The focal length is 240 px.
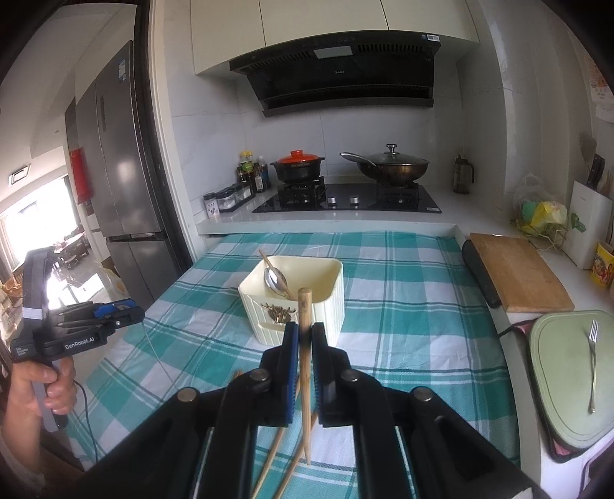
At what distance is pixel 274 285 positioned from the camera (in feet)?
1.48

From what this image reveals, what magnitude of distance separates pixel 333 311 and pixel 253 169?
1113mm

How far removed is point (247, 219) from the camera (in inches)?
35.67

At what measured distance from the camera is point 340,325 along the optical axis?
1.440 ft

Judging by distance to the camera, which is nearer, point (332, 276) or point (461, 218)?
point (332, 276)

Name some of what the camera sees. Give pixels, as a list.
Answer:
- single chopstick (305, 346)

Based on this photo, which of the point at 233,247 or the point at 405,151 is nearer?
the point at 233,247

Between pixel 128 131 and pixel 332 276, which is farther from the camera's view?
pixel 128 131

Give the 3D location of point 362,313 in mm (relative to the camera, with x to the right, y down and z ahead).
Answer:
(122, 98, 471)

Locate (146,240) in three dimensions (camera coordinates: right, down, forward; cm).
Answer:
(-84.0, -13.4, 106.1)

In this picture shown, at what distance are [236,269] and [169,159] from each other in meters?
0.55

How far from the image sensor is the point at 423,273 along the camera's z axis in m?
0.55

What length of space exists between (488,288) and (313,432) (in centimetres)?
44.3

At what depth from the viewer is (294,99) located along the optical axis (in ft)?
3.25

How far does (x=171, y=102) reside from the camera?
0.69m

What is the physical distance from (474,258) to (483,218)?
12.68 inches

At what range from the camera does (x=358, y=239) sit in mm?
744

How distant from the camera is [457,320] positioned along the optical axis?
1.301 feet
